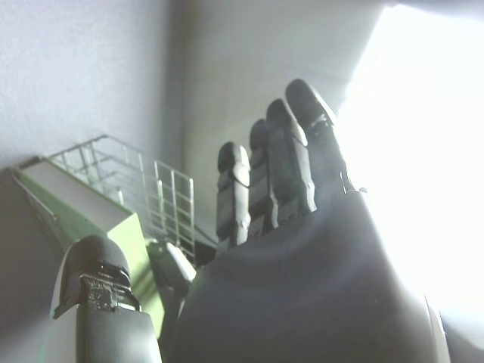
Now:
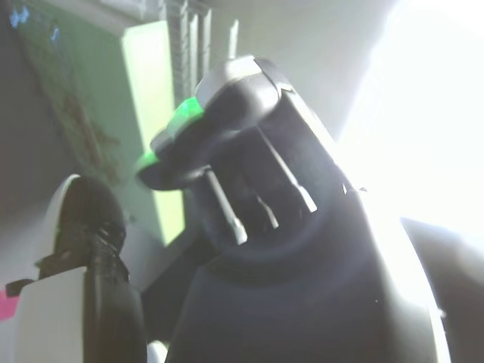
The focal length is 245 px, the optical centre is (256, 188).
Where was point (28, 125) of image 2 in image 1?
[37, 247]
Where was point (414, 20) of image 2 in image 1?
[343, 144]
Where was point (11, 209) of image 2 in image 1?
[13, 317]
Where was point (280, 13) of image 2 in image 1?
[244, 138]
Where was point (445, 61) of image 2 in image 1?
[372, 170]
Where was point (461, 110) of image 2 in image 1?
[394, 204]
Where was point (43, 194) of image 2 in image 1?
[41, 300]
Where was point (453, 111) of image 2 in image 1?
[388, 205]
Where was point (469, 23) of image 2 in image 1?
[383, 146]
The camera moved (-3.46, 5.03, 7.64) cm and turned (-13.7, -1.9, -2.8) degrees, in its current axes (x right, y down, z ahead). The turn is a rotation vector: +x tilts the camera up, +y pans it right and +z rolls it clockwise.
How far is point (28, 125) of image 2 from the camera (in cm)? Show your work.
Same point in image 1: (37, 247)
Lens distortion: small
With the camera's turn undone = (37, 247) rotated by (13.7, 1.9, 2.8) degrees = (55, 177)
Shift in y = 177 - 125 = 52 px
Pixels from centre = 177 - 188 = -11 px
Depth = (focal length × move down - pixels from centre × move ahead) / shift = (245 × 5.03 - (-11) × 7.64) / 52 = (1232.35 - (-84.04)) / 52 = 1316.39 / 52 = 25.3 cm
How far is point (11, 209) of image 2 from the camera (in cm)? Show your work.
Same point in image 1: (13, 317)
Lens distortion: too large to triangulate
Depth ≈ 27.2 cm
